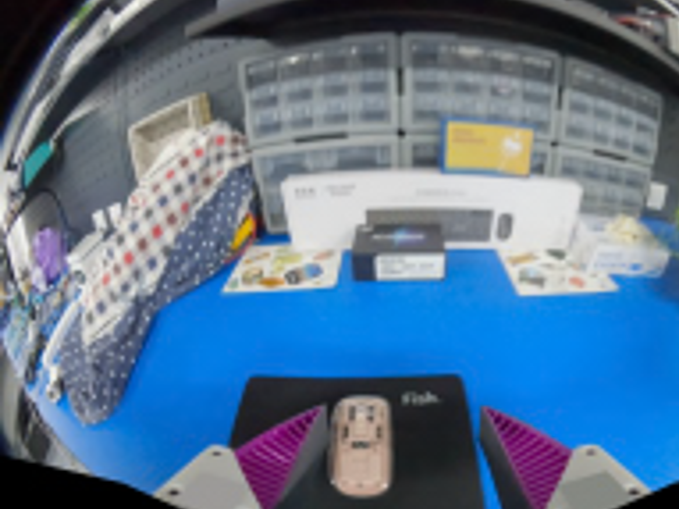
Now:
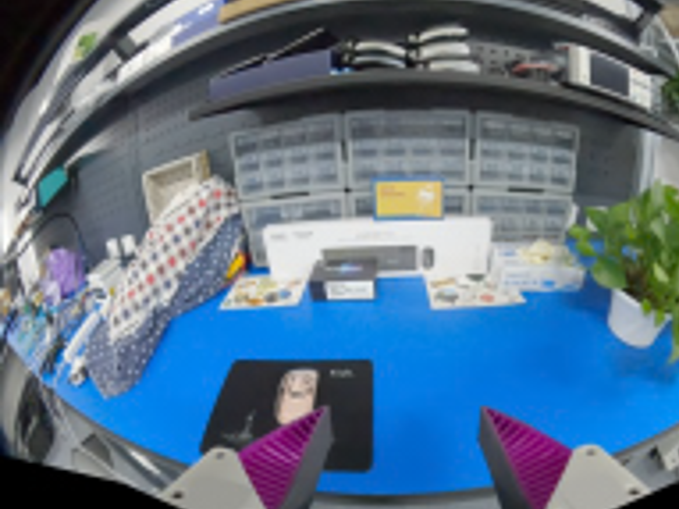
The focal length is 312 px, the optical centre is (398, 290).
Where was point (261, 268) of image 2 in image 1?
[277, 235]
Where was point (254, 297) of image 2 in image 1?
[270, 275]
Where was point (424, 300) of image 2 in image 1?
[506, 282]
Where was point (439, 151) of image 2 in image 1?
[521, 94]
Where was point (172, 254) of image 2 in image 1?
[157, 221]
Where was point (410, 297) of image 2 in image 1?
[487, 277]
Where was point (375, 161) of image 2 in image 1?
[441, 98]
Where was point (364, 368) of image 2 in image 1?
[451, 388]
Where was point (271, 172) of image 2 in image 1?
[296, 108]
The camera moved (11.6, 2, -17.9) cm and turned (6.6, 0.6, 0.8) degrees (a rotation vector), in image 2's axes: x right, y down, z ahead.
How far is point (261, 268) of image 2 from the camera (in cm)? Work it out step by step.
In image 1: (277, 235)
Lens distortion: too large to triangulate
Depth ≈ 81.1 cm
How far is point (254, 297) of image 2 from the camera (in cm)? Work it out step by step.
In image 1: (270, 275)
Lens distortion: too large to triangulate
Depth ≈ 69.3 cm
